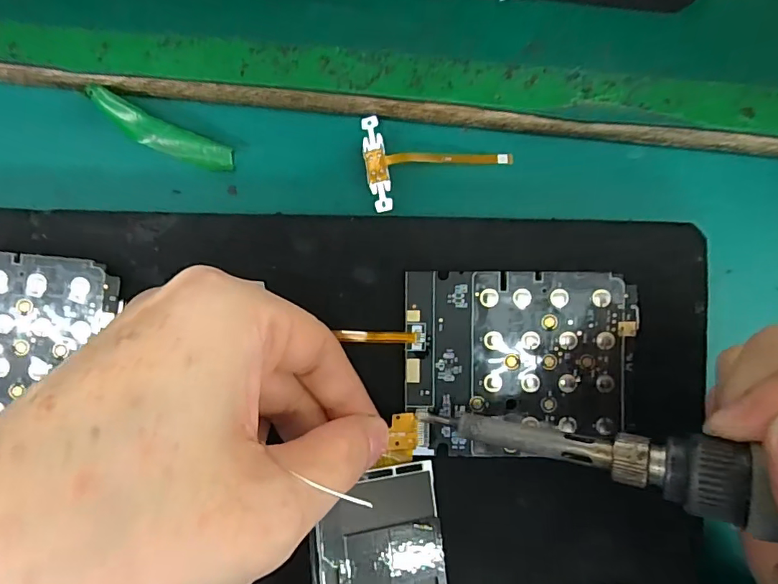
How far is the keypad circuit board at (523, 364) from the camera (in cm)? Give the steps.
Opposite edges: (404, 360), (630, 360)
Real size ≈ 7.5 cm
Apparent size = 630 − 404 = 226 px
Focal length ≈ 490 px
Distance from the camera = focal length × real size ÷ apparent size = 490 × 7.5 ÷ 226 = 16.3 cm
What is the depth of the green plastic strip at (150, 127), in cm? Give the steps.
Opposite edges: (85, 94), (234, 166)
Real size ≈ 6.2 cm
Apparent size = √((234 − 85)² + (166 − 94)²) = 165 px
Distance from the camera = focal length × real size ÷ apparent size = 490 × 6.2 ÷ 165 = 18.4 cm
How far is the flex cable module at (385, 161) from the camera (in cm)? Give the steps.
Opposite edges: (374, 209), (511, 154)
Real size ≈ 5.6 cm
Apparent size = √((511 − 374)² + (209 − 154)²) = 148 px
Distance from the camera = focal length × real size ÷ apparent size = 490 × 5.6 ÷ 148 = 18.5 cm
